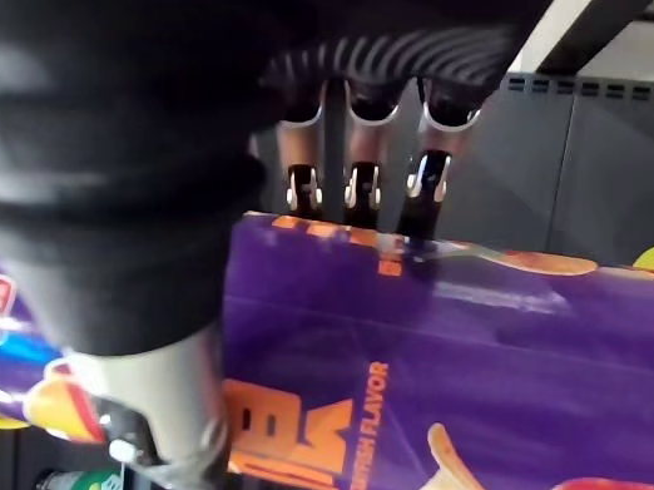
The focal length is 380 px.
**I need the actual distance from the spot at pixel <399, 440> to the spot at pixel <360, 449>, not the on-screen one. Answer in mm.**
10 millimetres

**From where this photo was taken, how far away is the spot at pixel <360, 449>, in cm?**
9.0 centimetres

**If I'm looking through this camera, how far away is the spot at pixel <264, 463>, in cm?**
9.4 centimetres

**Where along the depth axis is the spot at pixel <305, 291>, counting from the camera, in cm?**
9.7 centimetres

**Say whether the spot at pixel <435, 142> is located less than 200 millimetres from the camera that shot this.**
yes

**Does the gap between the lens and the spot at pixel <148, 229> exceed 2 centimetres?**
yes

